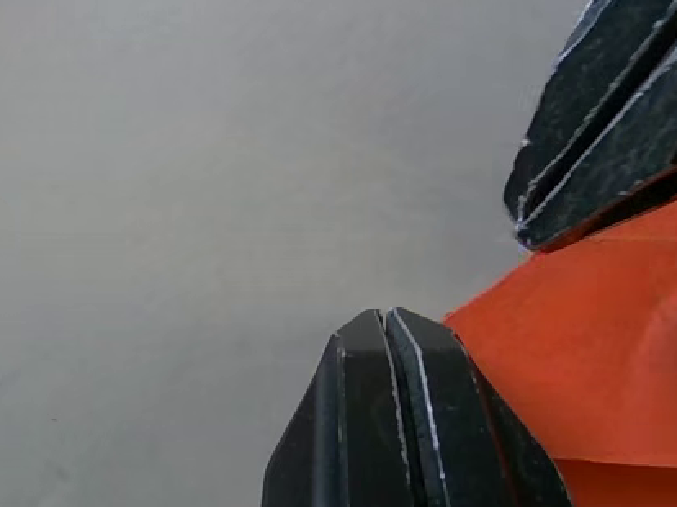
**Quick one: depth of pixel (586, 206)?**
The camera is 7.5 cm from pixel (586, 206).

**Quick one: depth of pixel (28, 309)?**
The camera is 11.8 cm from pixel (28, 309).

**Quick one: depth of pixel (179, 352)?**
The camera is 10.9 cm from pixel (179, 352).

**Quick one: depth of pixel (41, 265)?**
The camera is 12.3 cm from pixel (41, 265).

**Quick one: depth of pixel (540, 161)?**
The camera is 7.9 cm from pixel (540, 161).

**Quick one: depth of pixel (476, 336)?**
The camera is 10.1 cm from pixel (476, 336).

